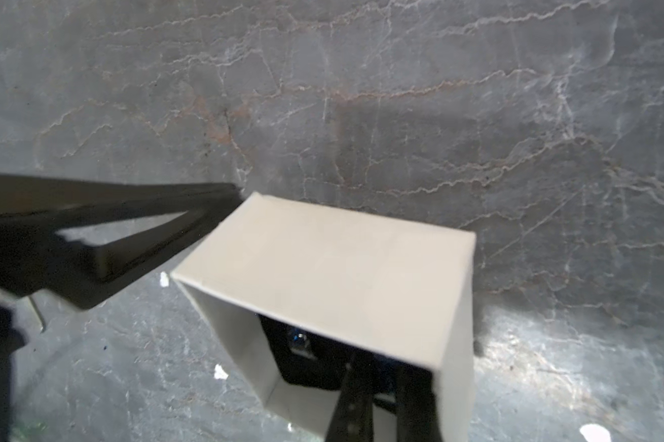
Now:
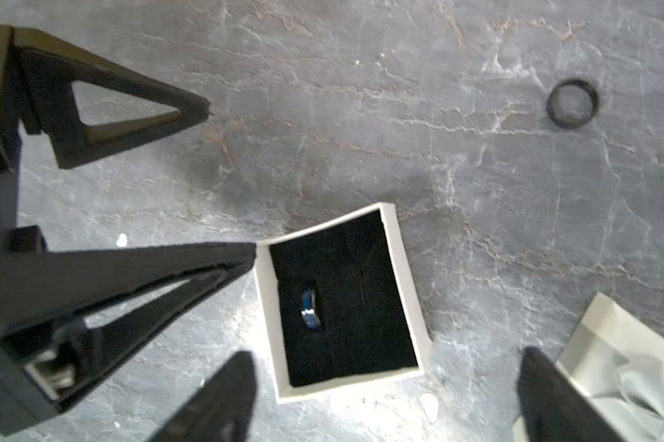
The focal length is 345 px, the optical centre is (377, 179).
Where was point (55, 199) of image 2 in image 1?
hidden
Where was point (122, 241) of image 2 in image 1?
[164, 281]
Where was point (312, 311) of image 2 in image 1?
moved
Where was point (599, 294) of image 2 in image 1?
out of view
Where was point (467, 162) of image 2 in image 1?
[587, 61]
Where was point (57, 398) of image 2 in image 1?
moved
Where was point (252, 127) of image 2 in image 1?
[257, 108]
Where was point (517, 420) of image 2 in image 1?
out of view
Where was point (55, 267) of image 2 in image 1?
moved
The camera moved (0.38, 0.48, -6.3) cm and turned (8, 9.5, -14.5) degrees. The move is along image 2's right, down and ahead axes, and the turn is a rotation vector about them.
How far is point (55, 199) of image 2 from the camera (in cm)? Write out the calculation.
Same point in image 1: hidden, so can't triangulate
Depth by eye: about 25.1 cm
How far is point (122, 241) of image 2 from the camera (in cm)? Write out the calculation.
Same point in image 1: (164, 281)
Lens distortion: small
Without the rotation = (164, 281) rotated by (-8, -9.5, 14.5) degrees = (32, 277)
Parallax in x = 32 - 122 = -90 px
Pixels from centre = 32 - 377 = -345 px
Depth = (focal length * move right - pixels from centre * move ahead) / parallax = (345 * 0.38 - (-345) * (-6.3)) / (-90) = (131.1 - 2173.5) / (-90) = -2042.4 / (-90) = 22.7 cm
